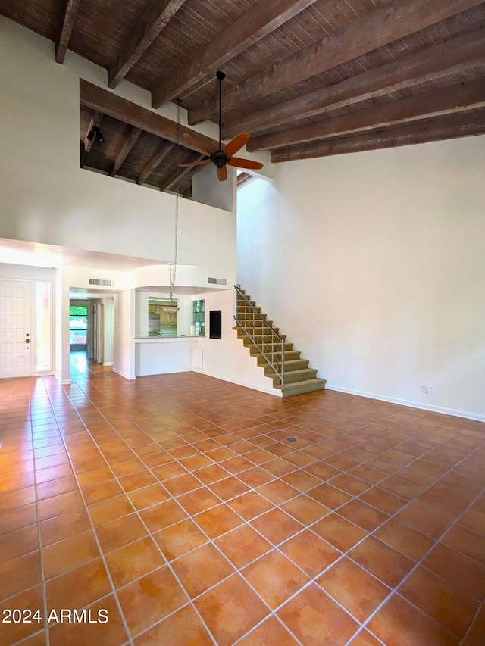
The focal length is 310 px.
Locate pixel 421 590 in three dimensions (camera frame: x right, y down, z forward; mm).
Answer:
(1056, 1577, 1816)

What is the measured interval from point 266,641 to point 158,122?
6.92 metres

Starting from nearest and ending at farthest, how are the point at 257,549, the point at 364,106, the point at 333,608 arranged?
the point at 333,608, the point at 257,549, the point at 364,106

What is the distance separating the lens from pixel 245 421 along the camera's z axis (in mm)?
4691

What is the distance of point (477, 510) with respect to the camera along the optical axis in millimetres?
2604

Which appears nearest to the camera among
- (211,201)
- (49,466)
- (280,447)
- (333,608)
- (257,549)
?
(333,608)

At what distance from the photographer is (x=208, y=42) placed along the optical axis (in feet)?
13.4

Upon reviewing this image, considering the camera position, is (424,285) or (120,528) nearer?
(120,528)

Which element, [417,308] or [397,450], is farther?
[417,308]

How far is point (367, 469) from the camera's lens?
3.24 metres

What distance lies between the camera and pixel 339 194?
6543 mm

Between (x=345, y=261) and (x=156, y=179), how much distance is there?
5.69 m

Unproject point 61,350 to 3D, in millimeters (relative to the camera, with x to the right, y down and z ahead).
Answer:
(-4178, 631, 7125)

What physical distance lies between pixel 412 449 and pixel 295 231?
5.36 metres

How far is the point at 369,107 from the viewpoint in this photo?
4918mm

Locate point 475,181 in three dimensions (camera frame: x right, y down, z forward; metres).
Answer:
(3.61, -2.19, 4.77)

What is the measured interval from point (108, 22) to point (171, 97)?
121cm

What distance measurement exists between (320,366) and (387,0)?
570 centimetres

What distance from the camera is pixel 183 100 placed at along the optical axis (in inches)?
222

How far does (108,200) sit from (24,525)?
15.0ft

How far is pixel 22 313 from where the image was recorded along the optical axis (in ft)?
25.1

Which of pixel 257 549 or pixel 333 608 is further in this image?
pixel 257 549

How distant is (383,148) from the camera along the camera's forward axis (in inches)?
226
